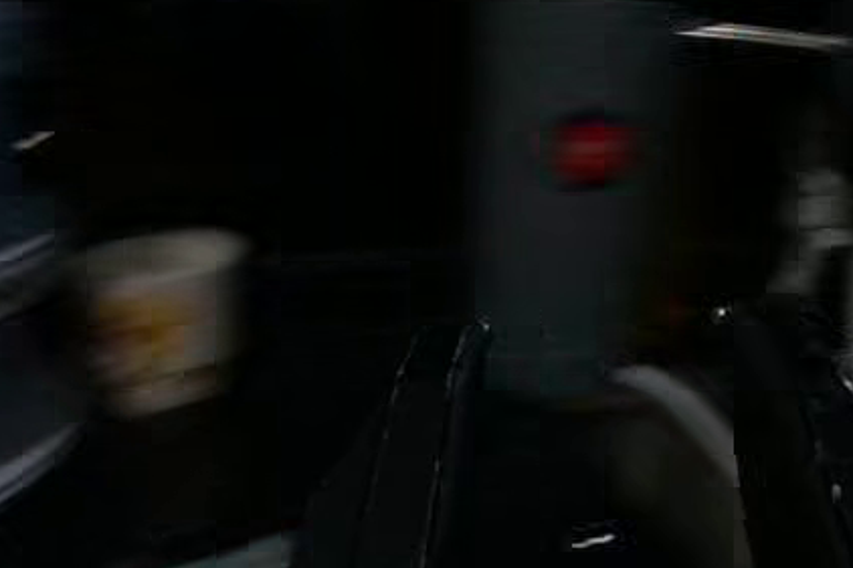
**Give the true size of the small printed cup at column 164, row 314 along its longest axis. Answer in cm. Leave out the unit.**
10.8

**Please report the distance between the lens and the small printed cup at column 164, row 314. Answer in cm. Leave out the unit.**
45.2

